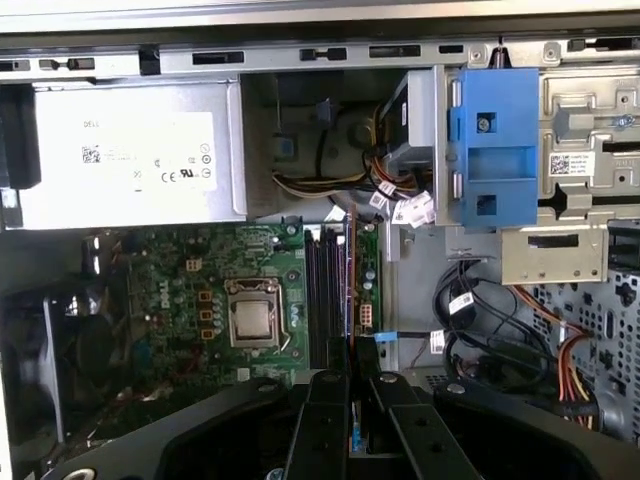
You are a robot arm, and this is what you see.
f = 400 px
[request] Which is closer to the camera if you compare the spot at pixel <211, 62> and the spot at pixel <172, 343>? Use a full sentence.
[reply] Of the spot at pixel <211, 62> and the spot at pixel <172, 343>, the shallower in depth is the spot at pixel <211, 62>.
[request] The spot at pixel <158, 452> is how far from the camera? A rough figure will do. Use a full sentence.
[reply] The spot at pixel <158, 452> appears at a camera distance of 8 centimetres.
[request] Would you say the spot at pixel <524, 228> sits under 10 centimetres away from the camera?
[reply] no
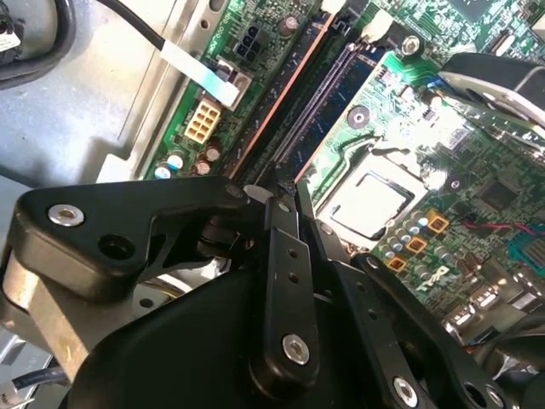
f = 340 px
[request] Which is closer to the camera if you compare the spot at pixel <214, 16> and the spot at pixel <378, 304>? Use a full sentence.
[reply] Of the spot at pixel <214, 16> and the spot at pixel <378, 304>, the shallower in depth is the spot at pixel <378, 304>.
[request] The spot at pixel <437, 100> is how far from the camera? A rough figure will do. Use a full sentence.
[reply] The spot at pixel <437, 100> appears at a camera distance of 16 centimetres.
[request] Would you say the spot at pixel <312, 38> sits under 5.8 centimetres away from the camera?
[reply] no
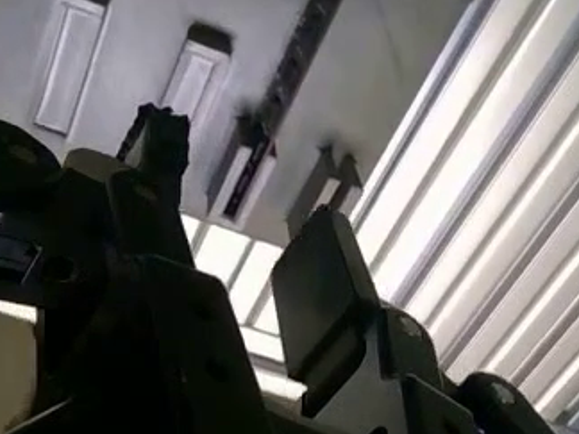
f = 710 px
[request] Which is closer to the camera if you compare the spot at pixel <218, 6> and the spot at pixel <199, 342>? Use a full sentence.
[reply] Of the spot at pixel <218, 6> and the spot at pixel <199, 342>, the shallower in depth is the spot at pixel <199, 342>.
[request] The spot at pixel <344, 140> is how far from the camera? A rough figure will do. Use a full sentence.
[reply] The spot at pixel <344, 140> appears at a camera distance of 28 centimetres.
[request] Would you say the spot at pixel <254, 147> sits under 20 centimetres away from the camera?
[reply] no
